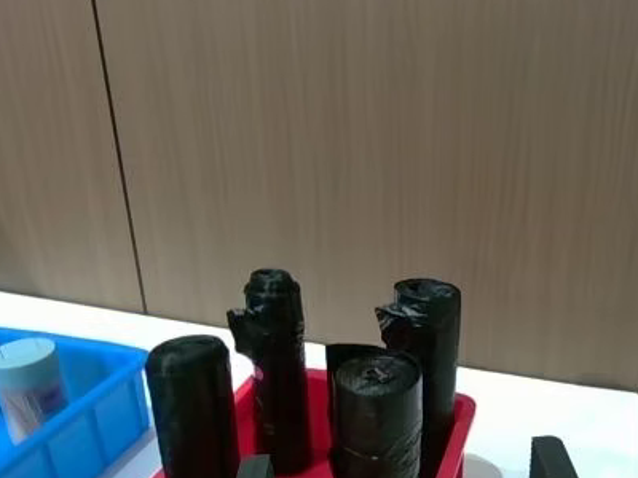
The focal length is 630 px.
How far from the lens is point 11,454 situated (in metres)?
0.42

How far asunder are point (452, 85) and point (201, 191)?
0.30 meters

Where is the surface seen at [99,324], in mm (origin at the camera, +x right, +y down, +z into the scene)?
(-259, 102, 774)

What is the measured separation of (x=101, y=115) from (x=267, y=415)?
41.5cm

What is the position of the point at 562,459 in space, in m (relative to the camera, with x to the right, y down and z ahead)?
(0.057, 0.052, 0.141)

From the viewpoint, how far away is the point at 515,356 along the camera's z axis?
23.78 inches

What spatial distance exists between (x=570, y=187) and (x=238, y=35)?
1.127 feet

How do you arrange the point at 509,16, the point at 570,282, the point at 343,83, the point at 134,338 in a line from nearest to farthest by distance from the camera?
the point at 509,16
the point at 570,282
the point at 343,83
the point at 134,338

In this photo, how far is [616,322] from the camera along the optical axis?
550 millimetres

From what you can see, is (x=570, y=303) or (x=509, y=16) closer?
(x=509, y=16)

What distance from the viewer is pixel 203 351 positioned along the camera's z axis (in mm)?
344

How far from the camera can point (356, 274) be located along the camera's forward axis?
65.1cm

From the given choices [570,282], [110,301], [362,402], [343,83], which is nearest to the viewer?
[362,402]

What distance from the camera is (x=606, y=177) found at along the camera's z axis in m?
0.52

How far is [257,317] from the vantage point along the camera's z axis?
1.455 ft

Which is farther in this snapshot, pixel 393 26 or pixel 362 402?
pixel 393 26

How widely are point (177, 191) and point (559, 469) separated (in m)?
0.62

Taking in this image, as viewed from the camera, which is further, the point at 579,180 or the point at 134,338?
the point at 134,338

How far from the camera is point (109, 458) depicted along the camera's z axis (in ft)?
1.68

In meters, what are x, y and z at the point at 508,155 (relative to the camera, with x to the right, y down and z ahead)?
(0.168, -0.075, 0.548)

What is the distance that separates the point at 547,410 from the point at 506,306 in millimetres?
105

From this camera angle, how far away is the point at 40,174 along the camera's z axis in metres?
0.78

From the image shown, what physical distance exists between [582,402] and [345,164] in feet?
1.05
